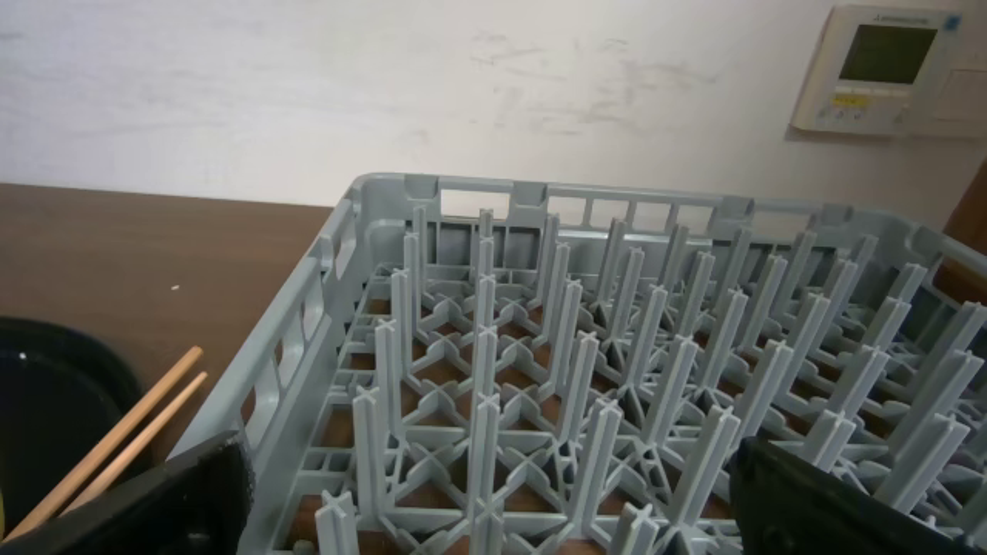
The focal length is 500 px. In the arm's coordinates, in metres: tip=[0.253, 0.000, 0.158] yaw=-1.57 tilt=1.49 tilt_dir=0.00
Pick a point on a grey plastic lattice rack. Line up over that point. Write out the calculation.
Grey plastic lattice rack: pixel (509, 372)
Going straight down, the gripper lands: below the image
Offset right in the image ≈ 0.023 m
Offset up in the image ≈ 0.217 m
Image right, in the arm's axes = (cos(yaw), sin(yaw)) = (cos(-1.57), sin(-1.57)) = (0.001, -1.000)
Image up, in the arm's axes = (-sin(yaw), cos(yaw)) = (1.000, 0.001)
Move = offset right × image right + offset up × image up = 0.023 × (0.001, -1.000) + 0.217 × (1.000, 0.001) = (0.217, -0.023) m
Target = tip + move = (0.253, 0.000) + (0.217, -0.023) = (0.470, -0.023) m
Length of the move = √(0.217² + (-0.023)²) = 0.218 m
Lined up to begin with (within 0.02 m)? 0.218 ≥ 0.02, so no
